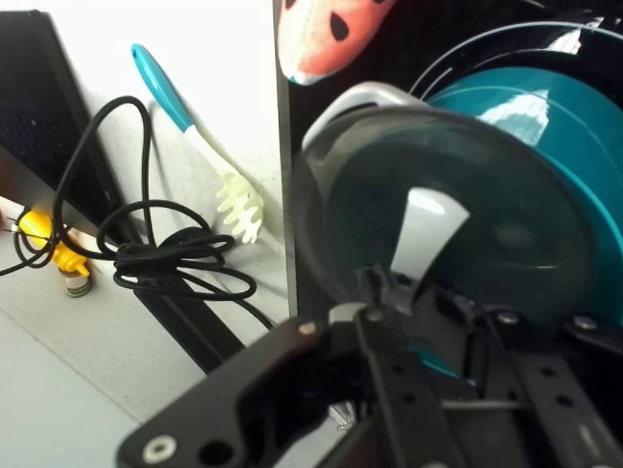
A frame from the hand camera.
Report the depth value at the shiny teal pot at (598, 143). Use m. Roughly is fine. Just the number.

0.15

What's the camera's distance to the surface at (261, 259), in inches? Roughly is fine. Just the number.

16

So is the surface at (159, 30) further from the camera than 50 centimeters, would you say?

no

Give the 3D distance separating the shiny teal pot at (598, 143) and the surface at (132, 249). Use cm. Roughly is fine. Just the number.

35

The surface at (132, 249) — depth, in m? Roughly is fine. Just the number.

0.40

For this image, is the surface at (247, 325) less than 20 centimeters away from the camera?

no

